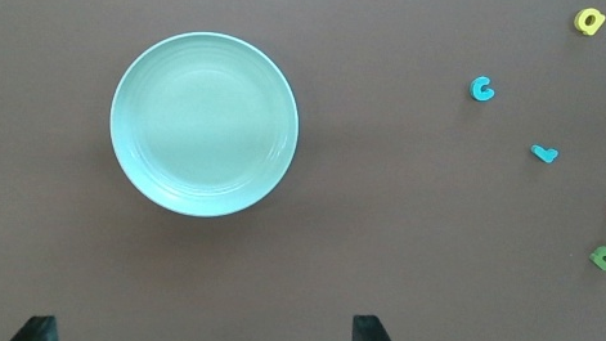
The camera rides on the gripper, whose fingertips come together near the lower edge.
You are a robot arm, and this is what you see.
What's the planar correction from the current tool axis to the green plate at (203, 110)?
Left 2.7 cm; up 5.9 cm
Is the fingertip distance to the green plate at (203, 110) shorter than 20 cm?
No
